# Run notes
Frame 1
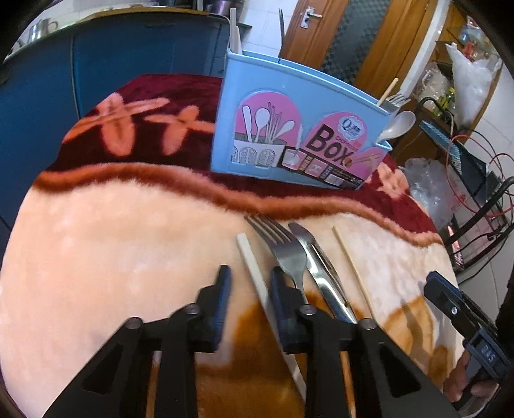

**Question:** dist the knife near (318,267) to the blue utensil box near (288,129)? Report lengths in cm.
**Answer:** approx. 10.8 cm

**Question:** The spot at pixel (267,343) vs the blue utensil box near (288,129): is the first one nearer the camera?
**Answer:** yes

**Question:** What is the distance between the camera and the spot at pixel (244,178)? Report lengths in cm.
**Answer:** approx. 17.6 cm

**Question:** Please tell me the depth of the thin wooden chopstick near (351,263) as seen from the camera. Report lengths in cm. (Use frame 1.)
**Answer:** approx. 14.8 cm

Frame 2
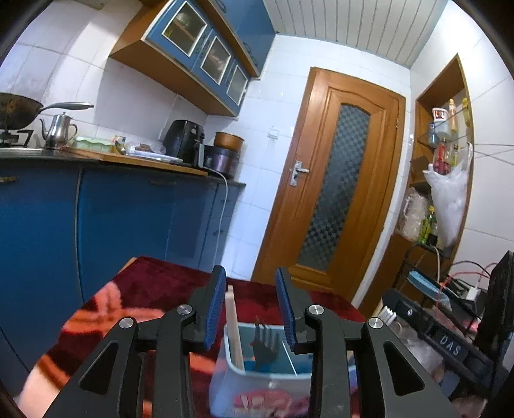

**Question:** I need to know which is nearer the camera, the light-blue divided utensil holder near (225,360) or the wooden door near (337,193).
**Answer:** the light-blue divided utensil holder

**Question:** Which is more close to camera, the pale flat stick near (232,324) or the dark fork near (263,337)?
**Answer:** the pale flat stick

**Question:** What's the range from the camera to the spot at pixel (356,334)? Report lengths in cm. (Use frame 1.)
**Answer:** approx. 6.1 cm

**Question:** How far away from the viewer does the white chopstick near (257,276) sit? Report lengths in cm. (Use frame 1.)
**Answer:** approx. 12.1 cm

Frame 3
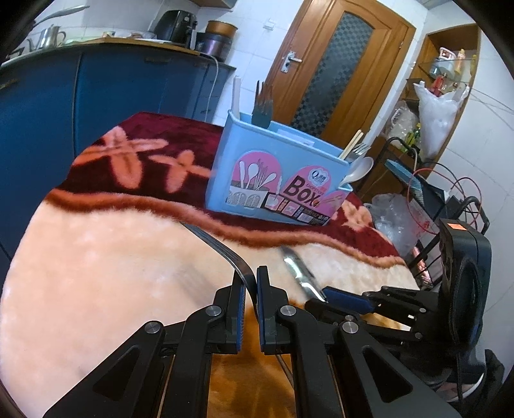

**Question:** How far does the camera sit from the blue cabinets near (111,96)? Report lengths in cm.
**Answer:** approx. 44.2 cm

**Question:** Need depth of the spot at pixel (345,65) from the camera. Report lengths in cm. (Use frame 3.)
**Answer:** approx. 96.0 cm

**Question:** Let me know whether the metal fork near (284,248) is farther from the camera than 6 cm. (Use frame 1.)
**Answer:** yes

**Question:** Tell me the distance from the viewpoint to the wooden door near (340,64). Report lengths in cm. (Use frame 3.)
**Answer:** approx. 96.8 cm

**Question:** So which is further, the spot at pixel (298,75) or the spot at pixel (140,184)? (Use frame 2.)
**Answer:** the spot at pixel (298,75)

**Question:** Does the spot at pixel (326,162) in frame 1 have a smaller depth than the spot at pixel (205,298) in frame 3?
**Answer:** no

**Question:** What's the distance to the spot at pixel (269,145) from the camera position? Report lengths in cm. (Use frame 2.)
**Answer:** approx. 144.9 cm

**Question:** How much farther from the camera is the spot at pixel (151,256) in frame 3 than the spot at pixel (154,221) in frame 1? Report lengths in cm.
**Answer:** 2.2 cm

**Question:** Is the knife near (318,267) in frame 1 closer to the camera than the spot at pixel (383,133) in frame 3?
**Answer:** yes

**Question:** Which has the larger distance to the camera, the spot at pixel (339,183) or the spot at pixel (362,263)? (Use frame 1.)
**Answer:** the spot at pixel (339,183)

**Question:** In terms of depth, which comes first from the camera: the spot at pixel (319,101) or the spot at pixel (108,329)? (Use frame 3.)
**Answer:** the spot at pixel (108,329)

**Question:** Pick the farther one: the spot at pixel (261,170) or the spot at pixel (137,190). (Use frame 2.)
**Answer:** the spot at pixel (261,170)

